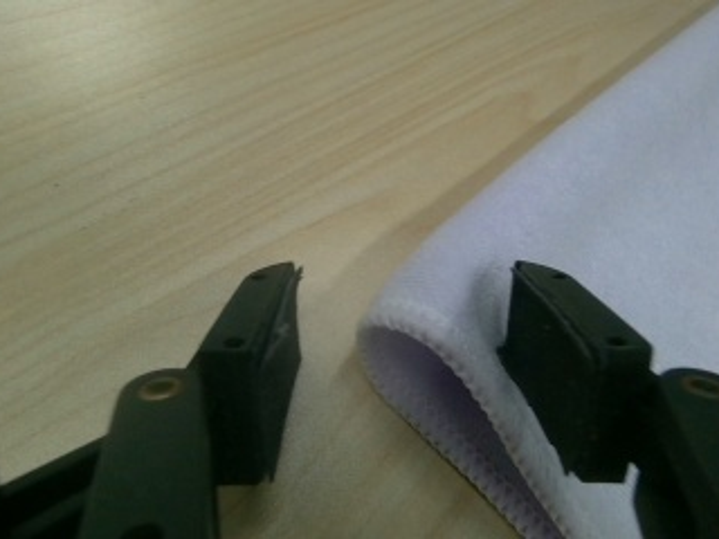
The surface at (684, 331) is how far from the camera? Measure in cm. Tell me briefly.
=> Measured from the camera, the surface at (684, 331) is 13.4 centimetres away.
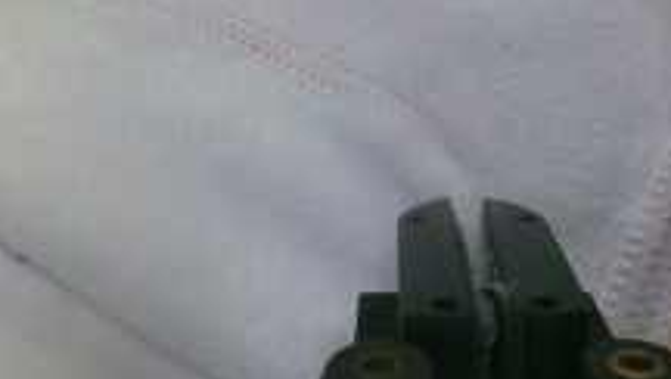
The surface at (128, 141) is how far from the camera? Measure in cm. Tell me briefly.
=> Measured from the camera, the surface at (128, 141) is 14.8 centimetres away.
